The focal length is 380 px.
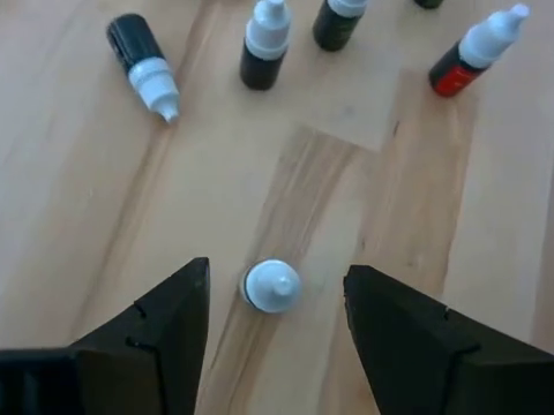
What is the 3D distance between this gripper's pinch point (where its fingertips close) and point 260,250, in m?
0.050

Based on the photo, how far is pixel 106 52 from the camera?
0.544 ft

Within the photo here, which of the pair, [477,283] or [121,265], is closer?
[121,265]

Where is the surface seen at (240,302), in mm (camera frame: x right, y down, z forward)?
(-15, 39, 153)

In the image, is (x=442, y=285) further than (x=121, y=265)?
Yes

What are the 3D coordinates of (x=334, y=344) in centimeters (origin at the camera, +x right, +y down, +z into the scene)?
(2.3, 5.7, 15.6)

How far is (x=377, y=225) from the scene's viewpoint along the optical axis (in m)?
0.171

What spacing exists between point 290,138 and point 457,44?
8.5cm

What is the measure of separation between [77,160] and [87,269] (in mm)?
46

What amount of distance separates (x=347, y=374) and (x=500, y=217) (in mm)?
103

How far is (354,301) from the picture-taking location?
3.89 inches

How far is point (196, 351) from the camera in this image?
0.277 feet

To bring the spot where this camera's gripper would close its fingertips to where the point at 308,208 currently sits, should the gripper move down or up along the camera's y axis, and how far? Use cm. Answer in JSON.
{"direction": "up", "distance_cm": 2.0}

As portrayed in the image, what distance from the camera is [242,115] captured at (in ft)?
0.561

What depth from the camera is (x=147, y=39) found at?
153 millimetres

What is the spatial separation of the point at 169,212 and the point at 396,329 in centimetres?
10.6

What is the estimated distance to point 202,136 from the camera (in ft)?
0.543

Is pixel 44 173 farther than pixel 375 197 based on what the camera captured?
No

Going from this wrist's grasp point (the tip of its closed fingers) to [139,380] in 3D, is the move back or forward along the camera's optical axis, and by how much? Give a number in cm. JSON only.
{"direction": "back", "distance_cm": 6.1}

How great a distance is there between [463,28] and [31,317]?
0.246 m

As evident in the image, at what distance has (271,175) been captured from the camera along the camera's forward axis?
0.167 metres

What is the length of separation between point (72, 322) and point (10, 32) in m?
0.132

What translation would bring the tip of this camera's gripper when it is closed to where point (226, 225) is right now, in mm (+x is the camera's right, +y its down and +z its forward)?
(-23, -12, 49)

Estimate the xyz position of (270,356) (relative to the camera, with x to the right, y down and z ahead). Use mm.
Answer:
(-3, 60, 150)

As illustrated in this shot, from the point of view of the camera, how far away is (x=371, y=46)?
0.629 ft
